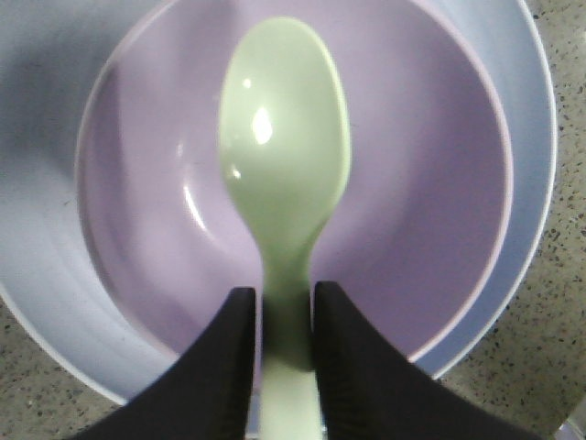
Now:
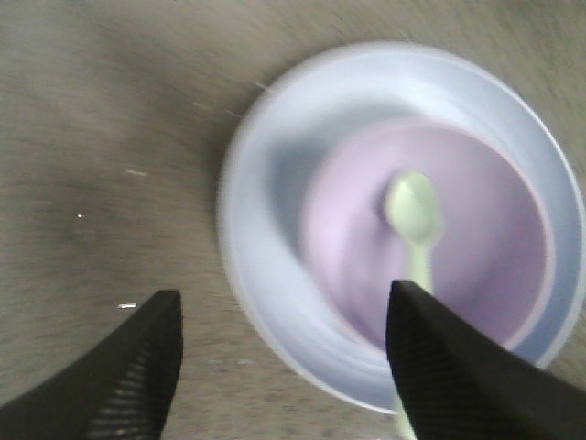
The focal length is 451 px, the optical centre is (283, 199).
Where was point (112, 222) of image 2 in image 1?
out of view
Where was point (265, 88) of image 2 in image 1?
out of view
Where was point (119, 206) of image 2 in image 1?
out of view
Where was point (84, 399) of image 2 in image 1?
on the gripper
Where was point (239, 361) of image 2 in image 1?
[63, 393]
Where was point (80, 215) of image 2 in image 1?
out of view
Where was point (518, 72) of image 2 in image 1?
out of view
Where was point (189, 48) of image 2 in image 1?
out of view
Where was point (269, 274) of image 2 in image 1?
[63, 268]
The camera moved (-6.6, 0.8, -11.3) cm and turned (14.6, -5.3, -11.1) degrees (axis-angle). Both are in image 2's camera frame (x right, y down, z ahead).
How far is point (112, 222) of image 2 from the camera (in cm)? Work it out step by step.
Same point in image 1: out of view, so can't triangulate
Depth ≈ 30.9 cm
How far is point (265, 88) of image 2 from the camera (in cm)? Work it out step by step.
Same point in image 1: out of view, so can't triangulate
Depth ≈ 33.0 cm
